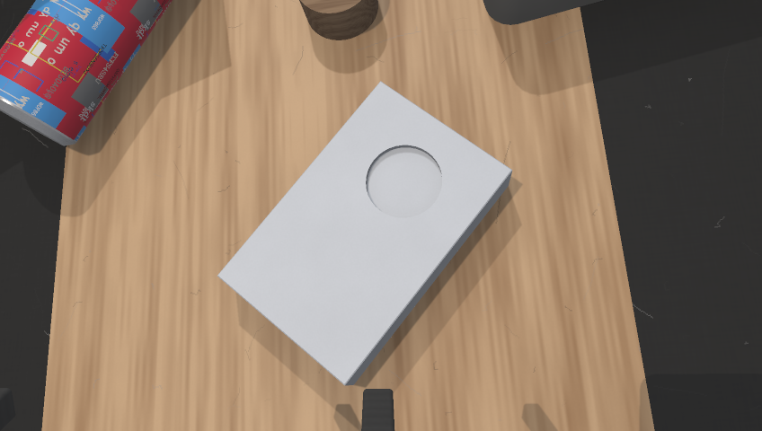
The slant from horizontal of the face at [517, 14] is 90 degrees.
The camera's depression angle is 73 degrees.
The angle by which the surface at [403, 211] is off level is 0 degrees.
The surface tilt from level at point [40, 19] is 2 degrees.
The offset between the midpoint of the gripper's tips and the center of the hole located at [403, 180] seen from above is 10 centimetres.
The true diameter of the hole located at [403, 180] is 4 centimetres.
